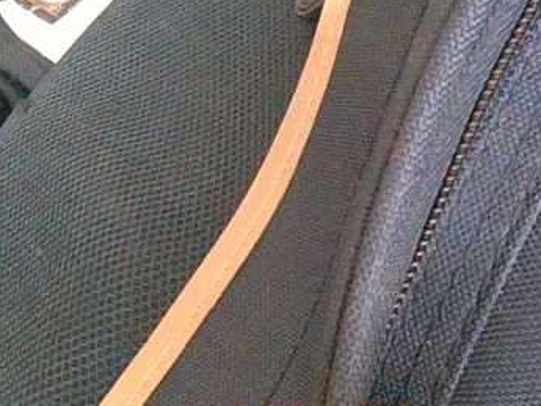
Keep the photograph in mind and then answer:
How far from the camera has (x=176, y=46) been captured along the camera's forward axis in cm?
16.5

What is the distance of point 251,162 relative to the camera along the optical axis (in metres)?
0.147

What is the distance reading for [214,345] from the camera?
12.4 centimetres

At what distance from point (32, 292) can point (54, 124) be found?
0.146 feet

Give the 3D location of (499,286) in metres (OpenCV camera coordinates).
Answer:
(0.033, 0.012, 0.086)

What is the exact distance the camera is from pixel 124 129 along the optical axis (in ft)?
0.521

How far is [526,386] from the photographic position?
3.34 inches

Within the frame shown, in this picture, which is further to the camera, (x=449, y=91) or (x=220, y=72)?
(x=220, y=72)

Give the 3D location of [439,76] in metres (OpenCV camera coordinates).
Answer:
(0.022, -0.017, 0.079)

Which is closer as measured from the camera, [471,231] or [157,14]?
[471,231]

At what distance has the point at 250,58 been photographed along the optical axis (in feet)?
0.522

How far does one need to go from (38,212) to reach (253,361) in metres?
0.078

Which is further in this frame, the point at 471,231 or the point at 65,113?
the point at 65,113

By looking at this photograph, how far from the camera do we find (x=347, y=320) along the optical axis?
0.080 m

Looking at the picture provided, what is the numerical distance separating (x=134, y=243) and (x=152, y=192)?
0.044 feet

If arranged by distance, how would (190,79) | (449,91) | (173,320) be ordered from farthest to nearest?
(190,79), (173,320), (449,91)

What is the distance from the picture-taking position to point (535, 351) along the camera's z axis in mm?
85

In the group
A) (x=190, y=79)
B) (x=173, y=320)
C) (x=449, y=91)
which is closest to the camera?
(x=449, y=91)

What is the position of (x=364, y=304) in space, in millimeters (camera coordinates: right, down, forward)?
(12, 13, 80)

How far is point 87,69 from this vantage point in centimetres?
16.8

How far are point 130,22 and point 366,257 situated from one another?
11.8cm

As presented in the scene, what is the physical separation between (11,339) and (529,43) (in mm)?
135

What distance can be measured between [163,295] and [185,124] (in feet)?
0.144
